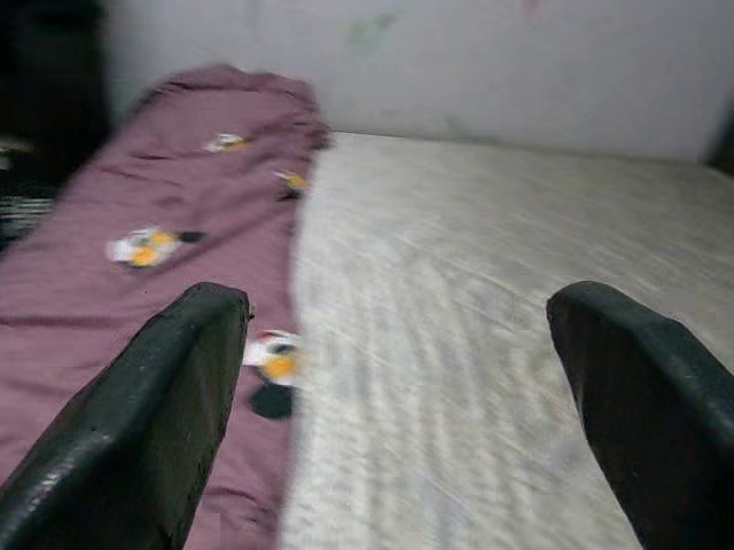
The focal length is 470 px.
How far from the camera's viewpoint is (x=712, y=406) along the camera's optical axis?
2.38 inches

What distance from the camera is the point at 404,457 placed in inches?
18.89

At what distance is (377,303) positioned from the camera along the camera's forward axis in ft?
2.265

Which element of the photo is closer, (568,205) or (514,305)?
(514,305)

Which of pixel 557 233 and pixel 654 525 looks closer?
pixel 654 525

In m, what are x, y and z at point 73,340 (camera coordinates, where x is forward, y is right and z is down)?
(0.537, -0.340, 0.081)

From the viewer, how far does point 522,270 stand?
31.81 inches

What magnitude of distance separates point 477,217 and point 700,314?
41.8 centimetres

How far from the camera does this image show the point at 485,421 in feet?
1.740

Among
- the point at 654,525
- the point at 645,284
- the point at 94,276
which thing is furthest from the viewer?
the point at 645,284

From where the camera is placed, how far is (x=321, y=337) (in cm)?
61.7

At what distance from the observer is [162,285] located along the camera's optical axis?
2.090 ft

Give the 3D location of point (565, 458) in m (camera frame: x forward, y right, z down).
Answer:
(0.498, 0.210, 0.201)

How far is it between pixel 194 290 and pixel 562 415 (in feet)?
1.818

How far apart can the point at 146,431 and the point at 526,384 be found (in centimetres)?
58.5

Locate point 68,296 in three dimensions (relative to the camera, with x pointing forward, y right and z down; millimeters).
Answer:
(603, -390, 33)

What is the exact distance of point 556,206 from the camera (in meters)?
1.063

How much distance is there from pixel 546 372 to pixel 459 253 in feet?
0.949

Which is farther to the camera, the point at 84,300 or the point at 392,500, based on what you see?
the point at 84,300

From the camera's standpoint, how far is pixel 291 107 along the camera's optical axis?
1188 millimetres

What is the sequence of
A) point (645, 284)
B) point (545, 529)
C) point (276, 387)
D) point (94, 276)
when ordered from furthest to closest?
point (645, 284) > point (94, 276) > point (276, 387) > point (545, 529)

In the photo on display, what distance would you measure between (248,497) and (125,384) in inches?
15.42

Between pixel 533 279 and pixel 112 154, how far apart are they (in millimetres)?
859
